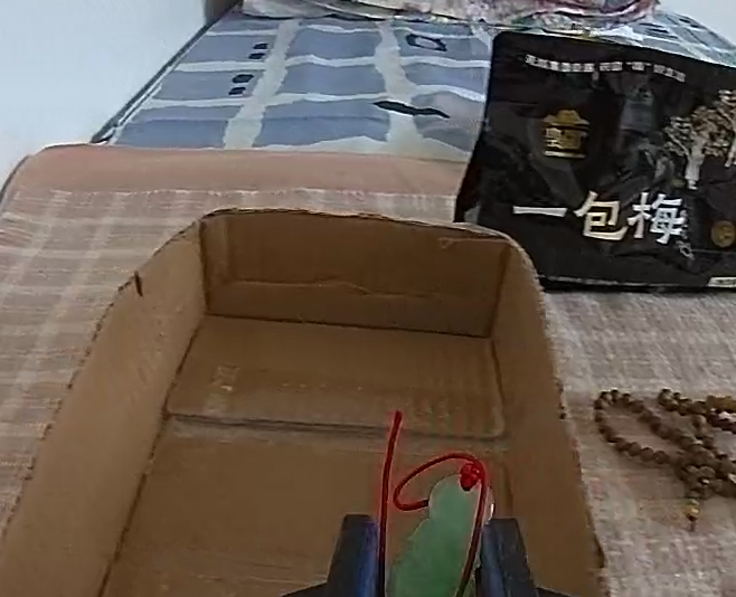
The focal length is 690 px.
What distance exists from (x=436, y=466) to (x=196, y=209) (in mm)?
278

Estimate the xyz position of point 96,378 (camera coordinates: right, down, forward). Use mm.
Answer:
(-105, 29, 250)

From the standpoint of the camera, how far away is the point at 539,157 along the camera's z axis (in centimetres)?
36.7

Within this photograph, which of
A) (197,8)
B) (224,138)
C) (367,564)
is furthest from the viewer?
(197,8)

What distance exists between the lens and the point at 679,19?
138.4 centimetres

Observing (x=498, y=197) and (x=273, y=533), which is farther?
(x=498, y=197)

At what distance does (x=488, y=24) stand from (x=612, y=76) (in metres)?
0.798

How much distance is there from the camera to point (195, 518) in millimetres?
258

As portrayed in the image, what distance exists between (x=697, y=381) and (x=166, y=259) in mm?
281

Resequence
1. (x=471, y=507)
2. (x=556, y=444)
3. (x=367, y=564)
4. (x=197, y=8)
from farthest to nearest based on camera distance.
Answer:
(x=197, y=8) > (x=556, y=444) > (x=471, y=507) > (x=367, y=564)

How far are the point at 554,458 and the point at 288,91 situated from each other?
0.621m

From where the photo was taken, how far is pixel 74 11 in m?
0.582

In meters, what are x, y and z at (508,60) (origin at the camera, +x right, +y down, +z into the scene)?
(0.073, -0.128, 0.349)

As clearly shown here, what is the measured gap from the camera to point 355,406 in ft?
1.029

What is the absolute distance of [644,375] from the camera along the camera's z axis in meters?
0.346

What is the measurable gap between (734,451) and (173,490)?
263mm

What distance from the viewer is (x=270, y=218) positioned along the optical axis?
0.341 meters

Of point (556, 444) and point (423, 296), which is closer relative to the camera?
point (556, 444)

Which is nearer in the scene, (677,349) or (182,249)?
(182,249)

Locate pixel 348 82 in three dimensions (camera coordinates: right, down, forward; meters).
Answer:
(-0.025, -0.253, 0.778)

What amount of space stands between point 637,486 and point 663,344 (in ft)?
0.370

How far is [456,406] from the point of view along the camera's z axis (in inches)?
12.44

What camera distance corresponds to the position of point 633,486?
0.929 ft
